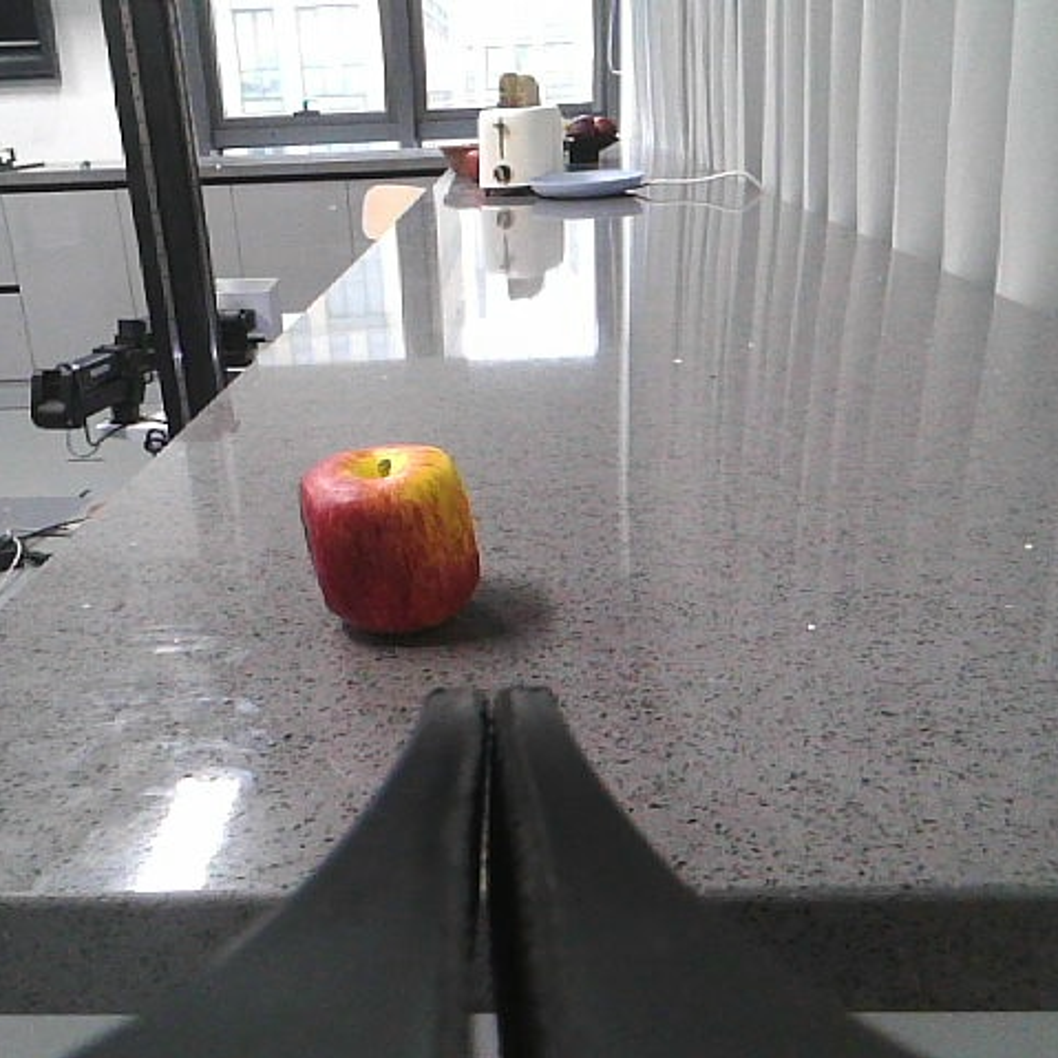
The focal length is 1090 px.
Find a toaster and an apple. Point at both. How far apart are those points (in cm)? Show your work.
Toaster: pixel (515, 144), depth: about 220.7 cm
Apple: pixel (387, 537), depth: about 40.0 cm
Offset in the image plane: about 72.9 cm
Depth offset = 220.7 - 40.0 = 180.7 cm
Straight-line distance = sqrt(offset in the image plane^2 + depth offset^2) = sqrt(72.9^2 + 180.7^2) = 194.9 cm
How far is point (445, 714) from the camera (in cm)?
10.9
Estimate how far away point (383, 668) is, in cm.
40.3
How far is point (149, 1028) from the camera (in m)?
0.065
